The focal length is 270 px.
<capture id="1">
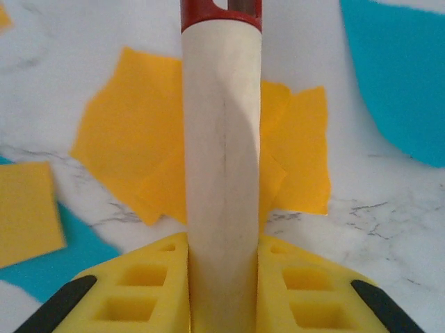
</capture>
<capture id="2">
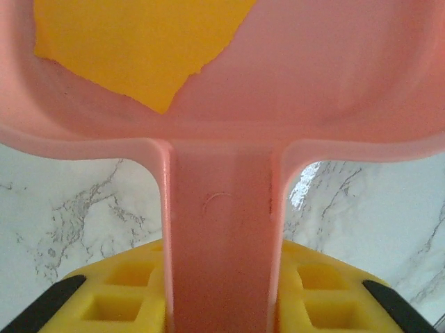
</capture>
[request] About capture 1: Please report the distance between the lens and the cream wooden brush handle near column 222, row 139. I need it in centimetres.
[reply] 6.9
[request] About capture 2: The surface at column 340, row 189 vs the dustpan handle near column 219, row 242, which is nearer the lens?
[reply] dustpan handle near column 219, row 242
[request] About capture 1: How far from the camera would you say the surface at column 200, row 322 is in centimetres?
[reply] 7.5
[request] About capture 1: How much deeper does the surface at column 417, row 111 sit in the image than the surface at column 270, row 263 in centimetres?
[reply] 3.0
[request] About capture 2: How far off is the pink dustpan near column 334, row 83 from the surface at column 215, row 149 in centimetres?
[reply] 5.9
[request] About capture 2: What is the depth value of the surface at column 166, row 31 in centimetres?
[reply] 9.3
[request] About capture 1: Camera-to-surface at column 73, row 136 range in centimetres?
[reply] 10.8
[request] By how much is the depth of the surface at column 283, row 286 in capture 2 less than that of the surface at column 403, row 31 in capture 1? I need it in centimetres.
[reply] 4.0
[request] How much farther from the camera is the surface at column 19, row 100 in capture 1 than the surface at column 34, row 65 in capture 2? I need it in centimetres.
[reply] 2.1
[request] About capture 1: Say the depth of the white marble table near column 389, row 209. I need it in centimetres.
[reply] 10.0
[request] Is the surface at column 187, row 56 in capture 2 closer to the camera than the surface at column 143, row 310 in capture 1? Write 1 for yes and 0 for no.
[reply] 0
